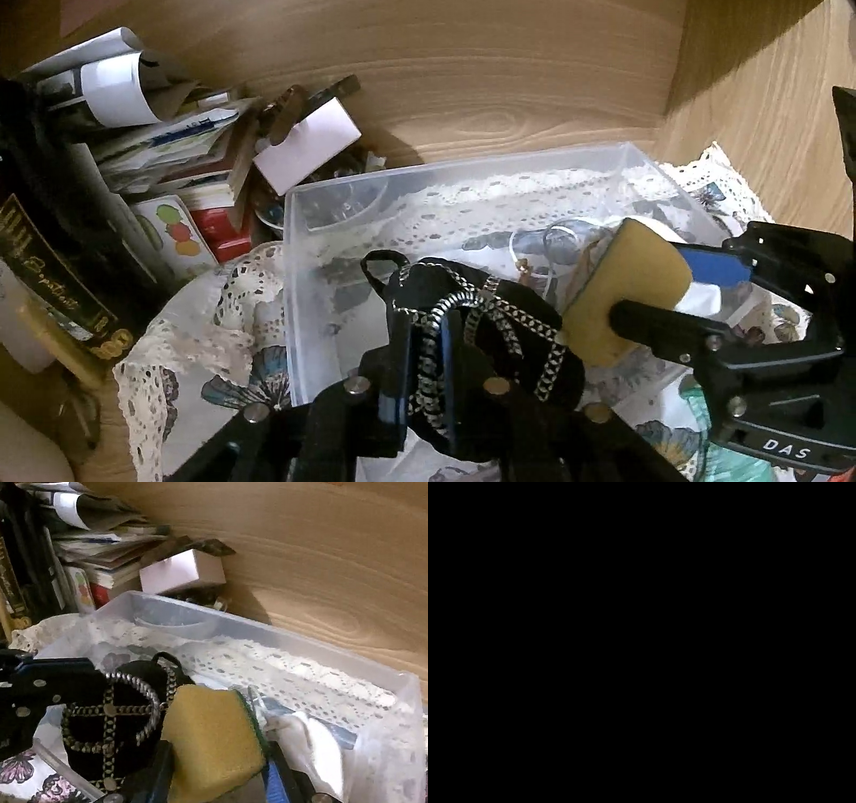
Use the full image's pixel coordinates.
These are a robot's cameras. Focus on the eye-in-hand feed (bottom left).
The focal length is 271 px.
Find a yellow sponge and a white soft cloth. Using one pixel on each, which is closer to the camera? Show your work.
Yellow sponge: pixel (214, 748), depth ≈ 10.0 cm
White soft cloth: pixel (315, 748), depth ≈ 12.6 cm
Depths: 10.0 < 12.6
Answer: yellow sponge
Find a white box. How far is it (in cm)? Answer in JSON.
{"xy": [183, 570], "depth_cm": 25.4}
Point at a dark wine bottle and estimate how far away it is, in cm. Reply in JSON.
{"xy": [7, 537], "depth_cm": 18.7}
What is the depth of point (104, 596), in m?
0.275
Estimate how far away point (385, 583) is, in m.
0.228
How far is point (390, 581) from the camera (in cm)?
22.4
